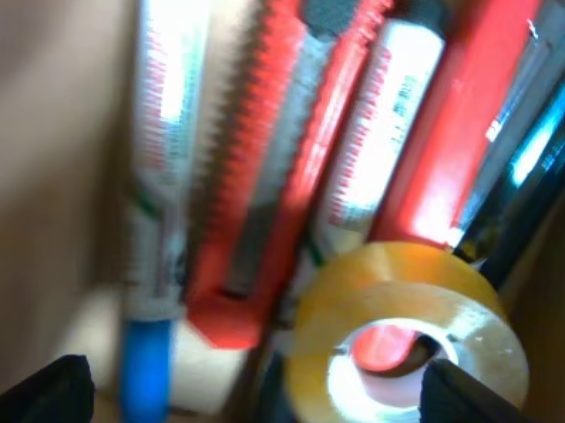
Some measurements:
The depth at the orange box cutter located at [436, 174] is 11.1 centimetres.
Lining my fingers up with the orange box cutter located at [436, 174] takes a sideways move of 4.5 centimetres to the right.
